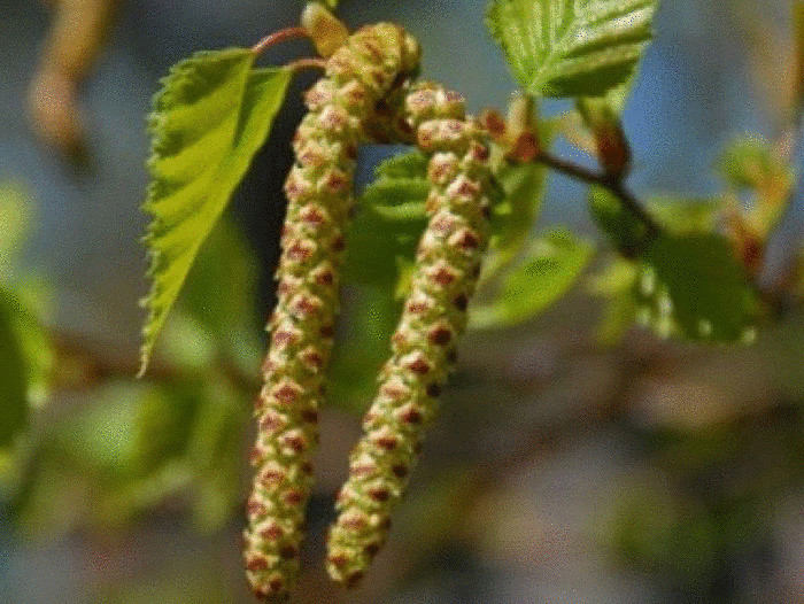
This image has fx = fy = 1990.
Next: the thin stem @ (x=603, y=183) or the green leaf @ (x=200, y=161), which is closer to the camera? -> the green leaf
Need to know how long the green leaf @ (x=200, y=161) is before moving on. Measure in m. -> approx. 0.027 meters
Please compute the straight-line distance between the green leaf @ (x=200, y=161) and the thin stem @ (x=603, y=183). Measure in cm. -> approx. 4.7 centimeters
